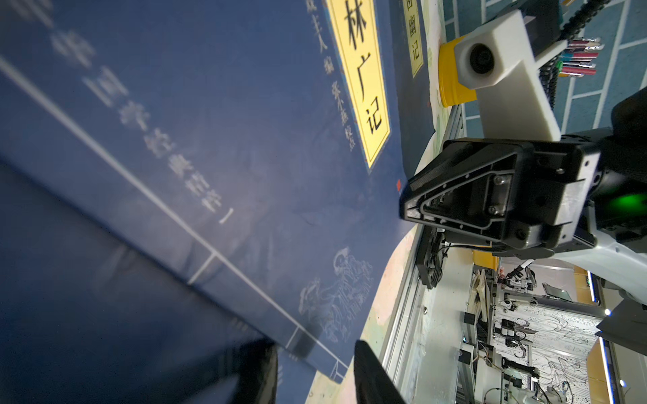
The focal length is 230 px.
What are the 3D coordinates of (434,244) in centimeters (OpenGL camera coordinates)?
(16.4, -3.1, -31.0)

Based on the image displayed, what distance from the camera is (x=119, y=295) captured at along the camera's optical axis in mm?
55

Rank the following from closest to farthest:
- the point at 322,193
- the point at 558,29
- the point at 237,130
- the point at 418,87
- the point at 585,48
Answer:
the point at 237,130 < the point at 322,193 < the point at 558,29 < the point at 418,87 < the point at 585,48

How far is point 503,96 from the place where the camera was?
0.153 meters

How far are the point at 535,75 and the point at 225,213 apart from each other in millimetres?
192

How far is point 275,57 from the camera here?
71mm

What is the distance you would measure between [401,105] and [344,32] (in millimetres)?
94

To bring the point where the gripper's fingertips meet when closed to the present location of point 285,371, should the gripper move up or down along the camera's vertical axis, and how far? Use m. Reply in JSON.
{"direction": "down", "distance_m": 0.017}

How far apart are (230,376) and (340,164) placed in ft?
0.301

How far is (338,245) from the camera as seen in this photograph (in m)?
0.115

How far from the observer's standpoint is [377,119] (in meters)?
0.141

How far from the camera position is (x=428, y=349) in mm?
349

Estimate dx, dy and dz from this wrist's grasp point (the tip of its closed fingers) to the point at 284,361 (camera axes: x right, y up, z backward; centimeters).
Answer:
(-1.3, -1.0, -1.2)

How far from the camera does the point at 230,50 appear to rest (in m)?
0.060

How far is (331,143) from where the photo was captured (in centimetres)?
10.0

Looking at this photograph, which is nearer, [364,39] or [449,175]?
[364,39]

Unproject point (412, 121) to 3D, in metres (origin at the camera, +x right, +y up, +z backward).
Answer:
(0.088, 0.084, -0.205)

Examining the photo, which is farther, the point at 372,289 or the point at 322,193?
the point at 372,289

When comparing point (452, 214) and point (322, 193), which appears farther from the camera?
point (452, 214)

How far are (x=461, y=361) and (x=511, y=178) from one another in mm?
638

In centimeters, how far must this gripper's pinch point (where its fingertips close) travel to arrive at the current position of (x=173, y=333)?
5.3

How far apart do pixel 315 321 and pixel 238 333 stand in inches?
1.58

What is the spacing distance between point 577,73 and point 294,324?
502mm

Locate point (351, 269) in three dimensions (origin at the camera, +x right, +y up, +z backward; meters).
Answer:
(0.021, -0.026, -0.129)

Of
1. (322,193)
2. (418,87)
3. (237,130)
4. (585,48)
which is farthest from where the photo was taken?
(585,48)

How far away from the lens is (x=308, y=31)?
81mm

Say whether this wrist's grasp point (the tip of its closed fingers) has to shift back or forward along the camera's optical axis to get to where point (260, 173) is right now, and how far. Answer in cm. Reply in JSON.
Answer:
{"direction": "back", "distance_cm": 2.3}
